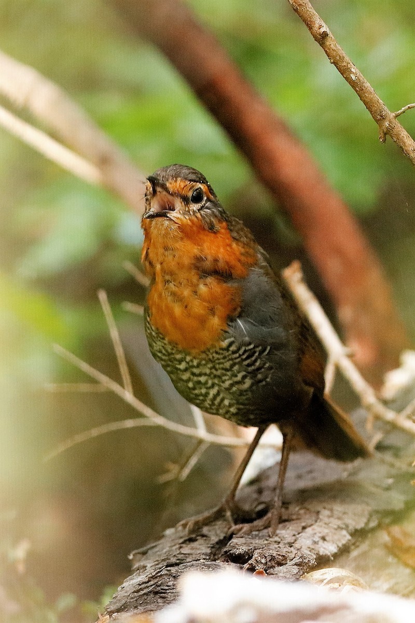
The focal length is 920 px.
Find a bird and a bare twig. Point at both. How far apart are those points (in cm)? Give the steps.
Bird: at (233, 330), depth ≈ 35.2 cm
Bare twig: at (147, 409), depth ≈ 45.7 cm
Offset in the image plane ≈ 5.8 cm
Depth offset = 45.7 − 35.2 = 10.5 cm
Distance = √(offset in the image plane² + depth offset²) = √(5.8² + 10.5²) = 12.0 cm
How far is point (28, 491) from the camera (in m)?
0.46
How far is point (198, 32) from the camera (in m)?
0.47
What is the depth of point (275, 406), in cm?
36.8
